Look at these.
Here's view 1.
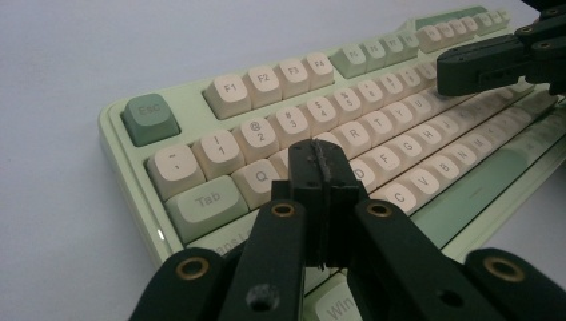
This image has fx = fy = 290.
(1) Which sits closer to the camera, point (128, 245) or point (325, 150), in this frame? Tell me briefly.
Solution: Closer: point (325, 150)
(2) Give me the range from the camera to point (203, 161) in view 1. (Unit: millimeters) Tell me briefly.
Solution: Maybe 118 mm.
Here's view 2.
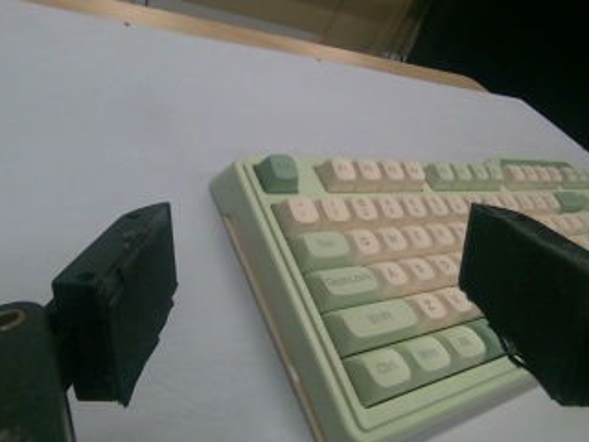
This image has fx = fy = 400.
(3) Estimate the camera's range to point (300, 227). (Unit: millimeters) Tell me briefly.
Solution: About 181 mm.
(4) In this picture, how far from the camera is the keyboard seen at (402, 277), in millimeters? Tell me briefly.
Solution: Its depth is about 185 mm.
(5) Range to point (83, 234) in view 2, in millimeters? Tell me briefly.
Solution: I'd estimate 171 mm.
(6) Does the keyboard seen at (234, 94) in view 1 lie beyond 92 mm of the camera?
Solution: yep
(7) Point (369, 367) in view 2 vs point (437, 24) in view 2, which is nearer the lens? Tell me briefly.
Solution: Point (369, 367) in view 2 is closer to the camera.
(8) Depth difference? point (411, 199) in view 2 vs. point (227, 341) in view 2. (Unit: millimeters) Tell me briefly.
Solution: 65 mm.
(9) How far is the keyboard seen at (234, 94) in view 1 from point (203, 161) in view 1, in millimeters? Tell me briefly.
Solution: About 37 mm apart.
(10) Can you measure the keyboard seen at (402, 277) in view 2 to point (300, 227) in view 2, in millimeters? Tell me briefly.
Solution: The distance is about 52 mm.
